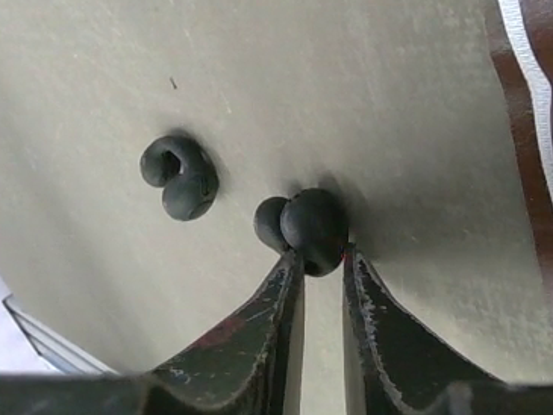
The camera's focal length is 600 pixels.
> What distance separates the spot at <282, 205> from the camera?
15.3 cm
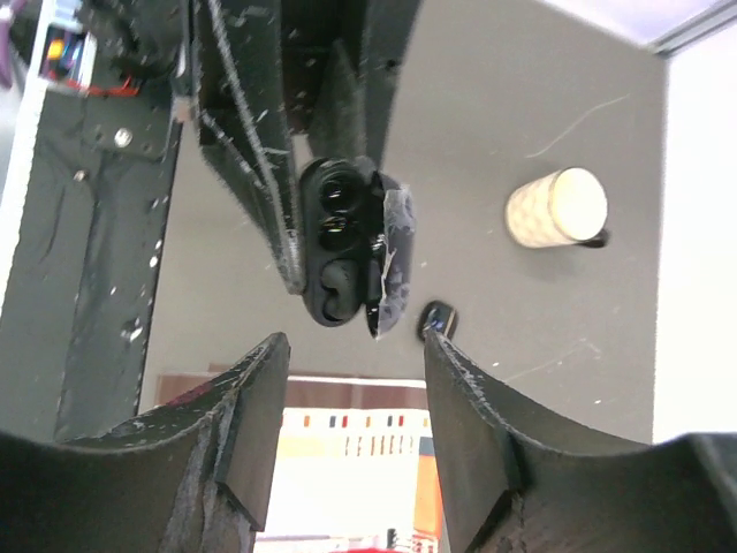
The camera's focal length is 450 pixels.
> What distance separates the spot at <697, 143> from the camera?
70.1 cm
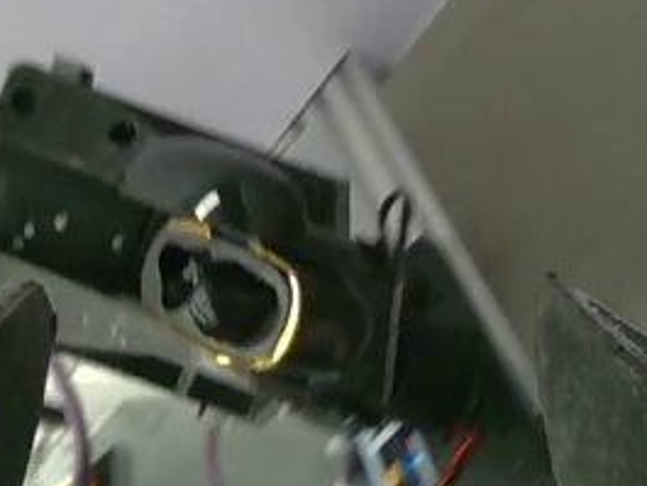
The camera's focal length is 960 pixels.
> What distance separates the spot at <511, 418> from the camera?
52.1 cm
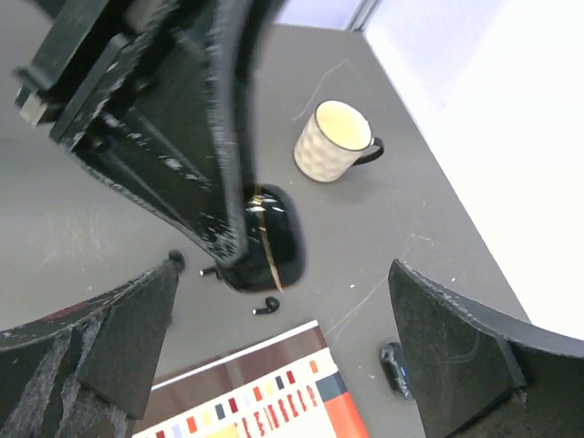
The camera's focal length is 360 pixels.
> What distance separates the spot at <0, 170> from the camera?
37.5 cm
